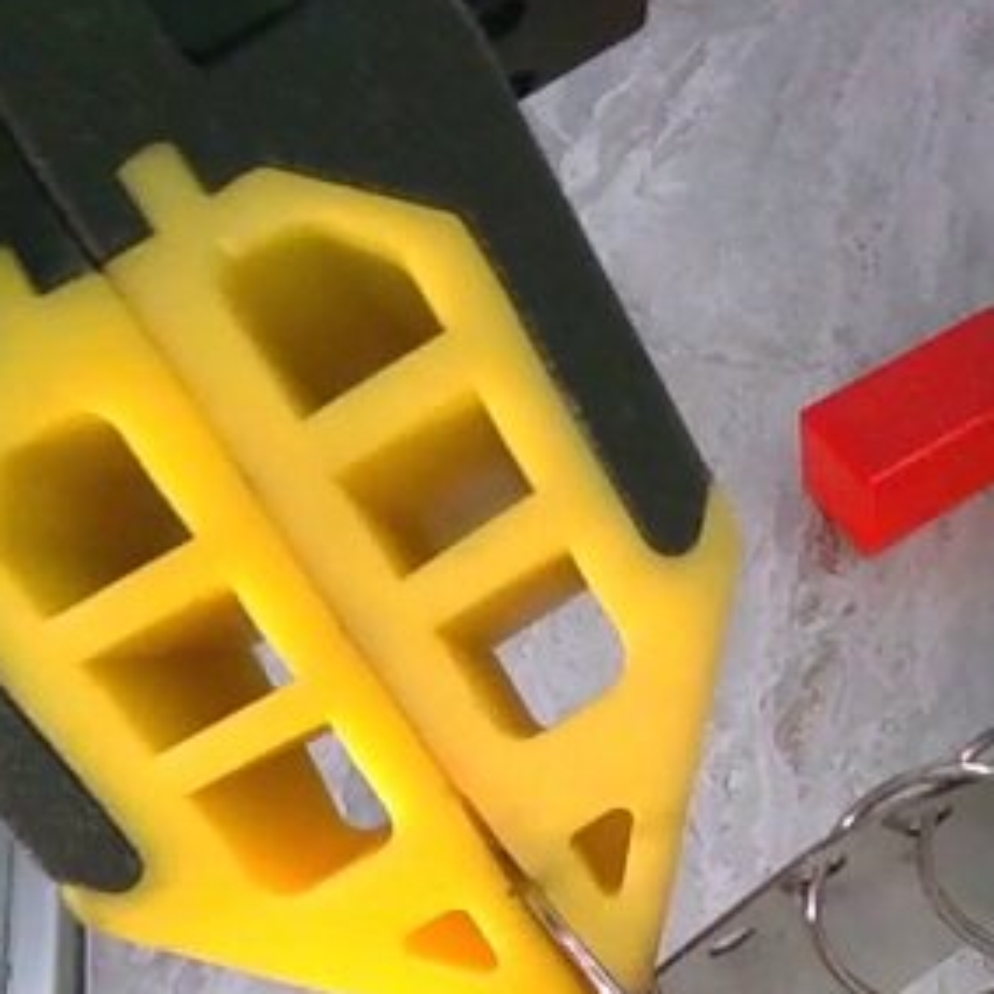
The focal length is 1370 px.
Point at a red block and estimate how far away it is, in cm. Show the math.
Location: (929, 428)
Edge pixels: (896, 358), (975, 494)
Span in pixels = sqrt((975 - 896)^2 + (494 - 358)^2) = 157 px
Actual span: about 3.9 cm
Depth = focal length * actual span / span in pixels = 1370 * 3.9 / 157 = 34.0 cm
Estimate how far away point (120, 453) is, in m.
0.086
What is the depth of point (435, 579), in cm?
8.7
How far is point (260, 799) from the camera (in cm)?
9.4
